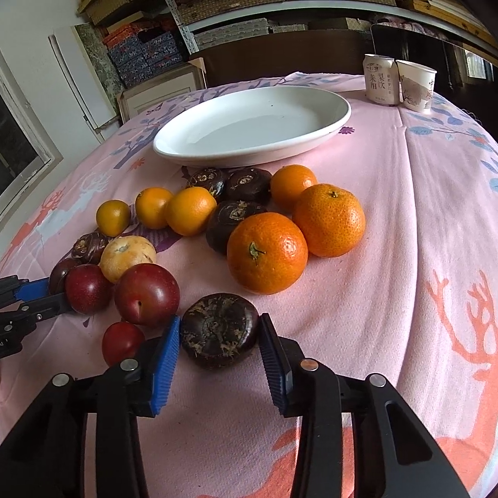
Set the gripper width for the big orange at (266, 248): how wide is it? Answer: 0.042 metres
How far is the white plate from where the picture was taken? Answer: 0.270 metres
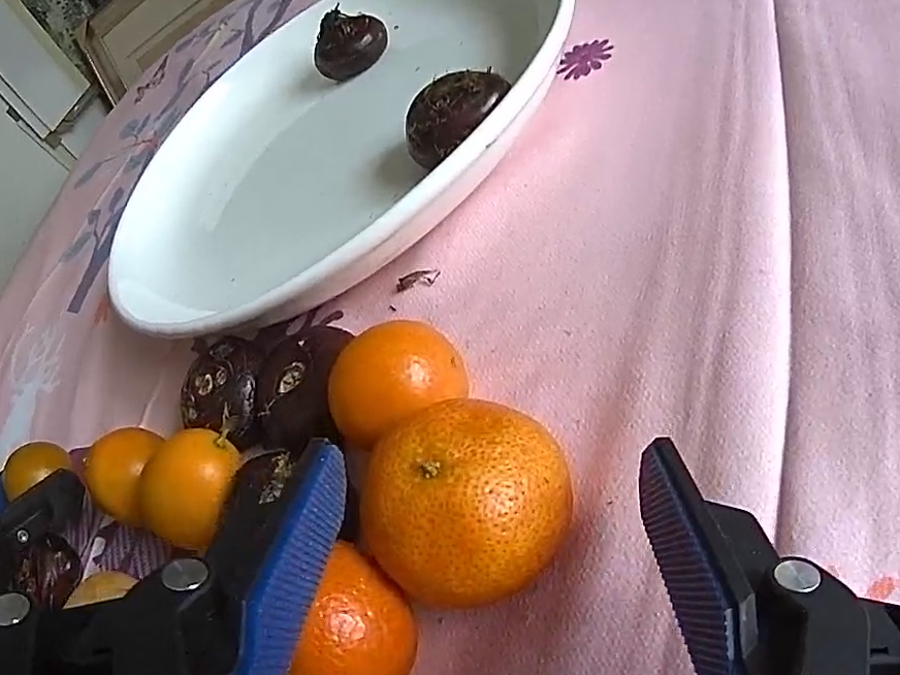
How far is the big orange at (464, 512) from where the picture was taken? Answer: 0.117 metres
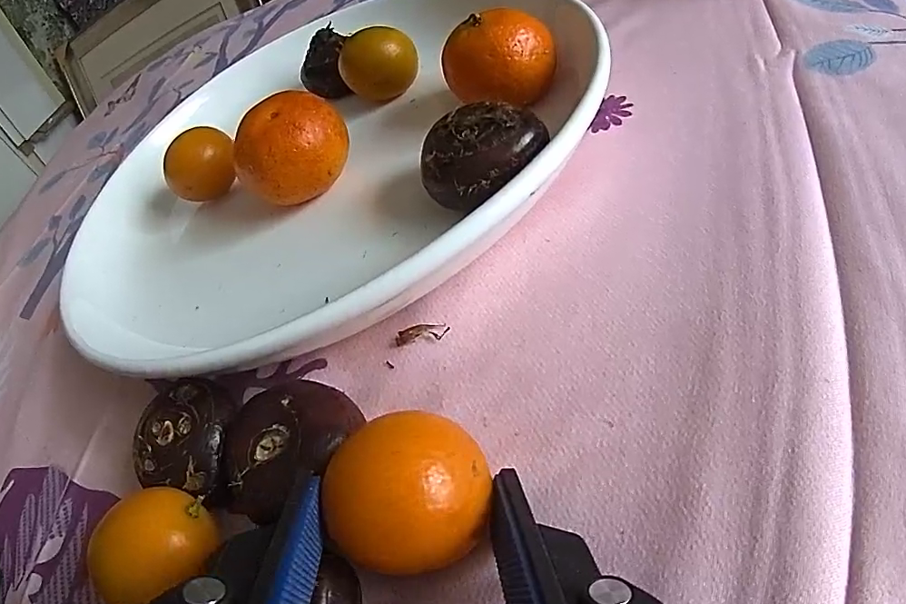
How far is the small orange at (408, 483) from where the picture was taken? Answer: 0.106 metres
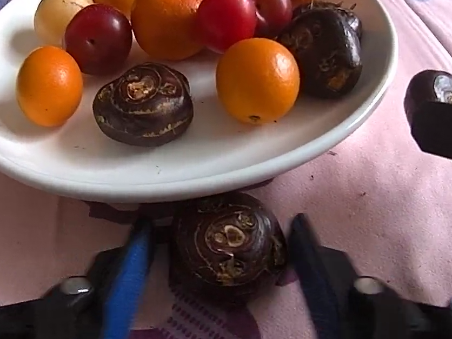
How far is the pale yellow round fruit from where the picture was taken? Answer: 0.175 metres
